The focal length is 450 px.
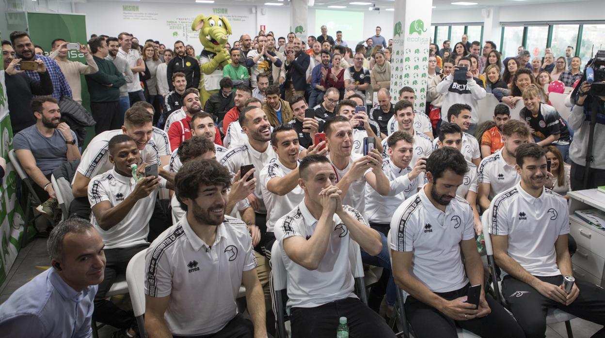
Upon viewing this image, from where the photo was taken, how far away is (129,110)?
354 centimetres

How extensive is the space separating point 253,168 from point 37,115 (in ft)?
8.49

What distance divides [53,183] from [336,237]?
230 cm

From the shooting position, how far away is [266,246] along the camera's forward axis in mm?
2998

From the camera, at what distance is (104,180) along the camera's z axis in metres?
2.92

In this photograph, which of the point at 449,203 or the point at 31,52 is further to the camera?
the point at 31,52

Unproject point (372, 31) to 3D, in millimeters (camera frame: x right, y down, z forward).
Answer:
(3462, -6864, 22234)

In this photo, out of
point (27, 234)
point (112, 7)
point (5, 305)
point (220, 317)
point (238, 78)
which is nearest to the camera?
point (5, 305)

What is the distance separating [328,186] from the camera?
7.54 feet

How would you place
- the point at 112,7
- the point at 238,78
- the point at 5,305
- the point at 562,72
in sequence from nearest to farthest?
the point at 5,305 < the point at 238,78 < the point at 562,72 < the point at 112,7

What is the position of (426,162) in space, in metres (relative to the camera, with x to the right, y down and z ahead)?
(0.75, -0.04, 2.71)

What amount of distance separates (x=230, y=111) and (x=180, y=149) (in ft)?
7.66

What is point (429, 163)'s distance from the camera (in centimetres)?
256

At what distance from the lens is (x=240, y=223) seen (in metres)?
2.30

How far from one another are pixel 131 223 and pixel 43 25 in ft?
17.8

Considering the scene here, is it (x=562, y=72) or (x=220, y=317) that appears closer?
(x=220, y=317)

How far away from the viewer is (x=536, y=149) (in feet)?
9.32

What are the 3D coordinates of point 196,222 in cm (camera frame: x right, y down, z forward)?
(-50, 25, 212)

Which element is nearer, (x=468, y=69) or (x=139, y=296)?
(x=139, y=296)

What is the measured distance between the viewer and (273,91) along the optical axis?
558 cm

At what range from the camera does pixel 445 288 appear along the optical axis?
2479mm

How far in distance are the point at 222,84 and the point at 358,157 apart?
3.34 meters

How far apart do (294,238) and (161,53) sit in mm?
10055
